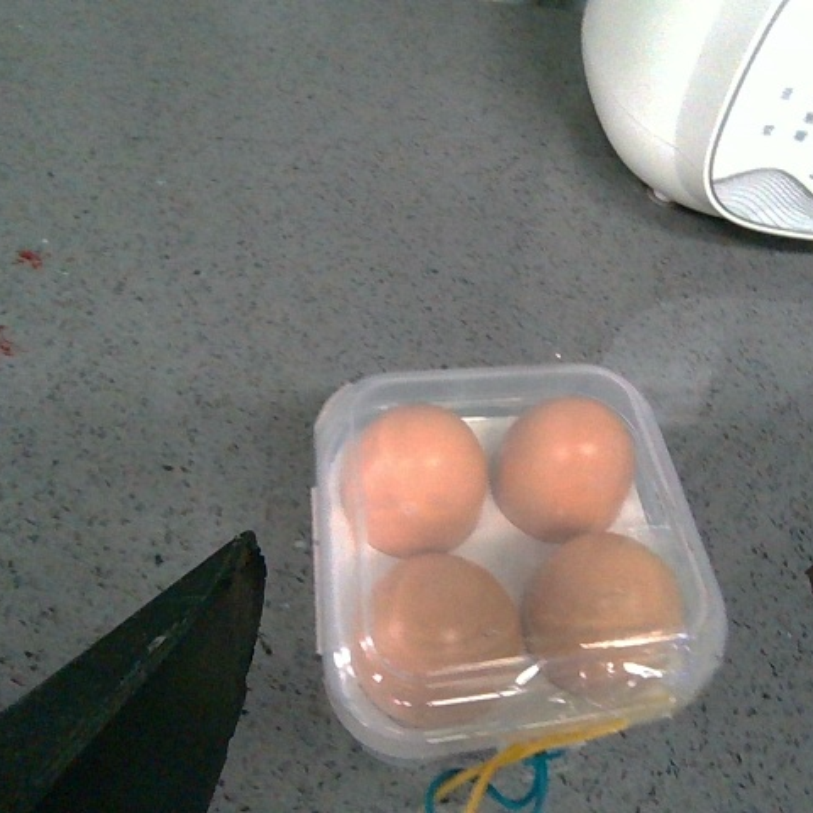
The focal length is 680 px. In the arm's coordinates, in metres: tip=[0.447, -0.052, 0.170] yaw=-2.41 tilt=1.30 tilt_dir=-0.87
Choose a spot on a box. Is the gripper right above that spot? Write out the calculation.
Box: at (417, 710)
Where the gripper would land: (478, 732)
Error right in the image ≈ -0.014 m
Error up in the image ≈ 0.004 m
Image right, in the arm's axes = (cos(yaw), sin(yaw)) = (cos(-2.41), sin(-2.41)) = (-0.744, -0.668)
Image up, in the arm's axes = (-sin(yaw), cos(yaw)) = (0.668, -0.744)
Move = error right × image right + error up × image up = -0.014 × (-0.744, -0.668) + 0.004 × (0.668, -0.744) = (0.013, 0.006) m
Goal = tip + move = (0.447, -0.052) + (0.013, 0.006) = (0.460, -0.046) m
Length of the move = √(0.013² + 0.006²) = 0.014 m
Lined up (within 0.02 m)? 0.014 < 0.02, so yes
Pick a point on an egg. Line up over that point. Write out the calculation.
Egg: at (414, 486)
Where the gripper would land: (478, 732)
Error right in the image ≈ -0.019 m
Error up in the image ≈ 0.052 m
Image right, in the arm's axes = (cos(yaw), sin(yaw)) = (cos(-2.41), sin(-2.41)) = (-0.744, -0.668)
Image up, in the arm's axes = (-sin(yaw), cos(yaw)) = (0.668, -0.744)
Move = error right × image right + error up × image up = -0.019 × (-0.744, -0.668) + 0.052 × (0.668, -0.744) = (0.049, -0.026) m
Goal = tip + move = (0.447, -0.052) + (0.049, -0.026) = (0.496, -0.078) m
Length of the move = √(0.049² + (-0.026)²) = 0.055 m
Lined up before moving (within 0.02 m)? 0.055 ≥ 0.02, so no
